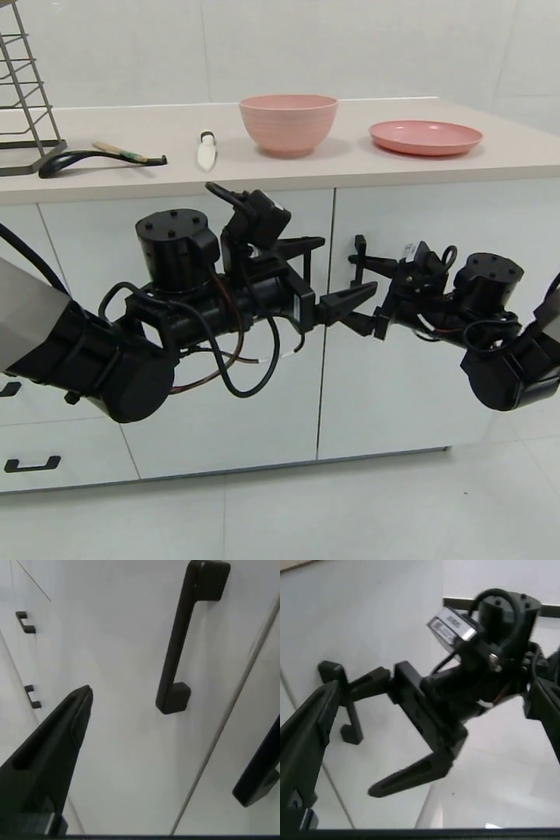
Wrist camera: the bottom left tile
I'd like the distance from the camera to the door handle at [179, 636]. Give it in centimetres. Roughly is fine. 14 centimetres
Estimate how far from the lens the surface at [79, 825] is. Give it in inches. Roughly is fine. 26 inches
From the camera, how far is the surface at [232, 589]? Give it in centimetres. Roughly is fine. 12 centimetres
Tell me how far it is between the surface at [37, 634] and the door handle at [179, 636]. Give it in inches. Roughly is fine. 22 inches
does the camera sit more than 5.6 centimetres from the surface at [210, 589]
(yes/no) yes
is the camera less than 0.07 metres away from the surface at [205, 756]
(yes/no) no
